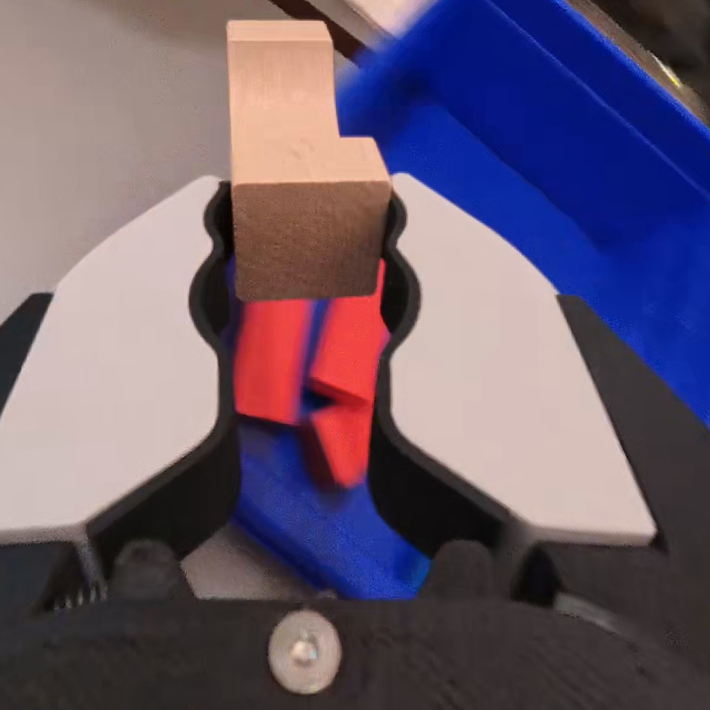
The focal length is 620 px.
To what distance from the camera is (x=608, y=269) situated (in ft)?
1.34

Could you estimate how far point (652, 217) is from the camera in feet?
1.28

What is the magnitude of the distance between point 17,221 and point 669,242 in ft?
1.17

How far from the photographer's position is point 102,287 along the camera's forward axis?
3.61 inches

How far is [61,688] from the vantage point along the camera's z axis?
53mm

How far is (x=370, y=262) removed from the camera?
0.12m

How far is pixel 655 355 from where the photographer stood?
0.33 metres

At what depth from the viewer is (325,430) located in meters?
0.28

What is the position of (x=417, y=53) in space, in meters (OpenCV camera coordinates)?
(0.039, -0.192, 0.361)

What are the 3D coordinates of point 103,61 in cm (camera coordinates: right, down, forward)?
(-13.5, -15.7, 29.4)

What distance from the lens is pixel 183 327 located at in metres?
0.09

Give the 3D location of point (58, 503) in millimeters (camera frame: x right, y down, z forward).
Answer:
(-31, 14, 67)

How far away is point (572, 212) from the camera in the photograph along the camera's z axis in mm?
415
